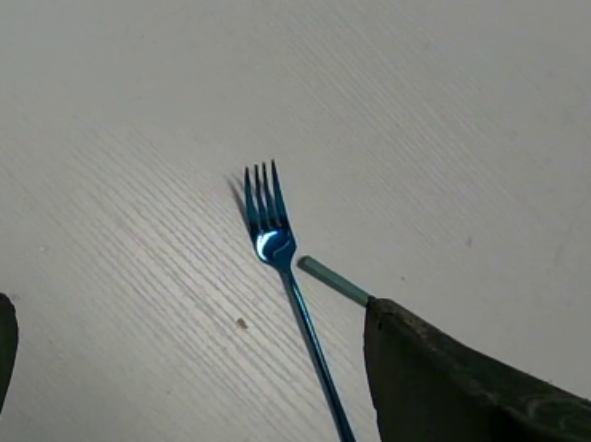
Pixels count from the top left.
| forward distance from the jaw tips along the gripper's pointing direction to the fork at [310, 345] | 9.4 centimeters |
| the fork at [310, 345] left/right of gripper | right |
